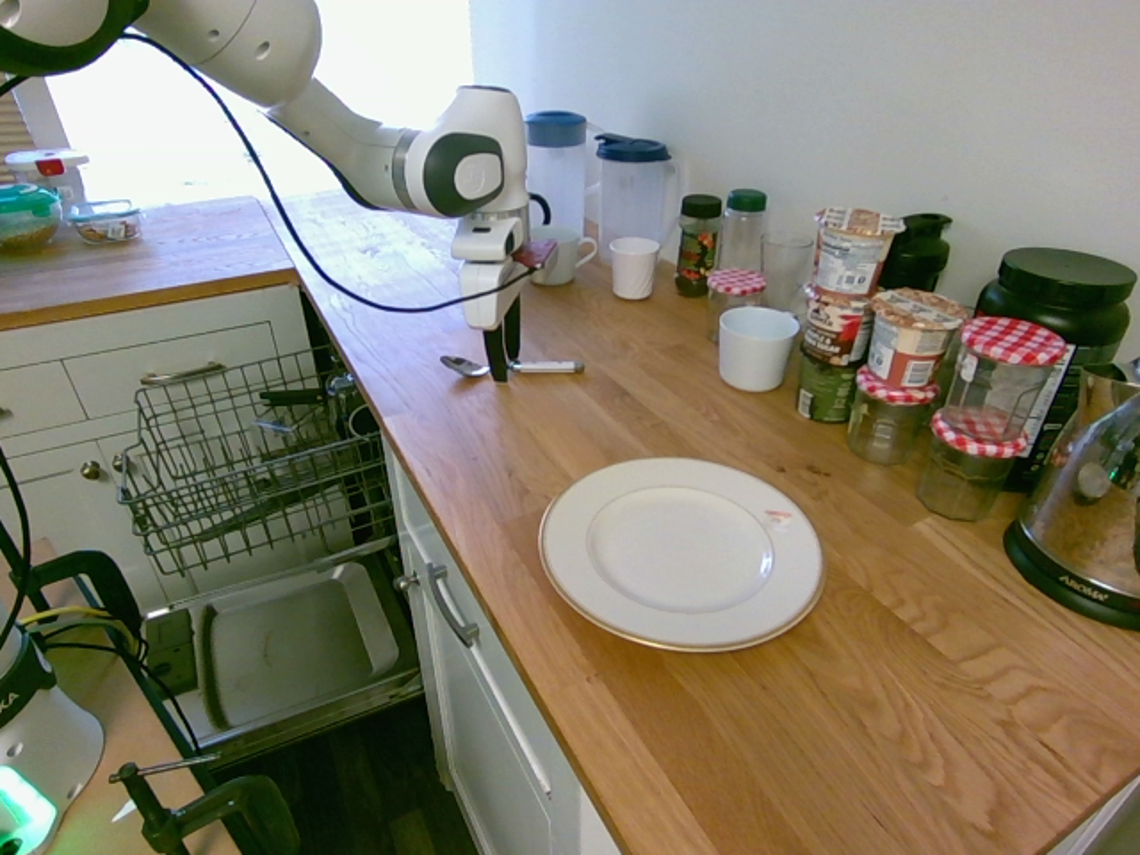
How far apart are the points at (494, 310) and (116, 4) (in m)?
0.449
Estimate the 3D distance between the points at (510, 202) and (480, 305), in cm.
12.5
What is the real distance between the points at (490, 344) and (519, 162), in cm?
22.0
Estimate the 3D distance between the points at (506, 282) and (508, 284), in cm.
0.8
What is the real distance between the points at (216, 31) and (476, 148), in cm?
26.7
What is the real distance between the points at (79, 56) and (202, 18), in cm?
11.7
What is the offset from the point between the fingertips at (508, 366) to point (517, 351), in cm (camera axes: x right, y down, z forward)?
1.0, -2.3, 2.8
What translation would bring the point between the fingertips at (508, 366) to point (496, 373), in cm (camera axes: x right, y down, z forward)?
-1.2, 1.3, -4.4
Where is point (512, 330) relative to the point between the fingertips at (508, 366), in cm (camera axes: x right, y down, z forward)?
0.4, -5.1, 1.3
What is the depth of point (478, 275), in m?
0.787
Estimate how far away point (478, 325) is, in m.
0.812
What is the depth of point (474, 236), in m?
0.792
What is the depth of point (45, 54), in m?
0.386
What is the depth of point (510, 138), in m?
0.766
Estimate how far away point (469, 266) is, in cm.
79.2
